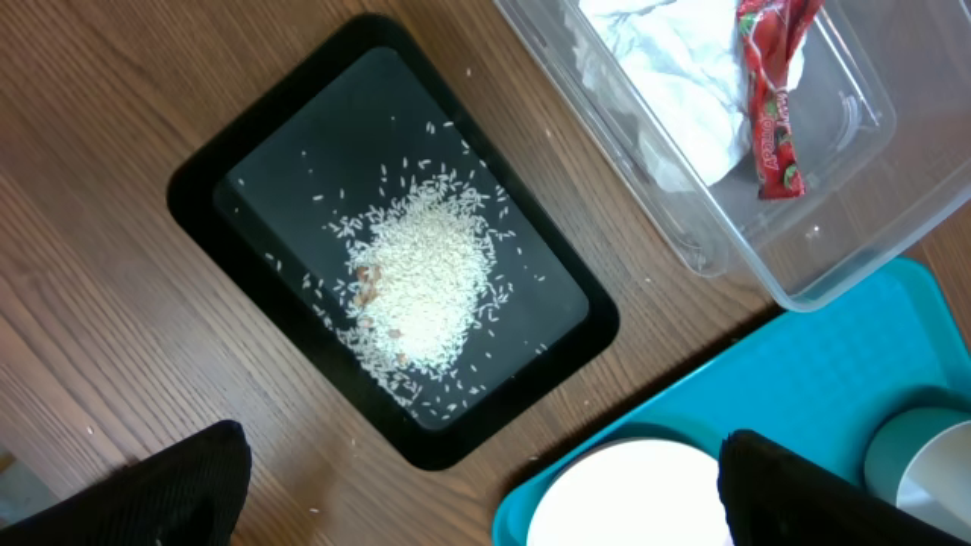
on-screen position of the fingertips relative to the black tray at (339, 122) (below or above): Below.
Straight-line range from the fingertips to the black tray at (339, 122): 30 centimetres.
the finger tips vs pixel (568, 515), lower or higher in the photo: Higher.
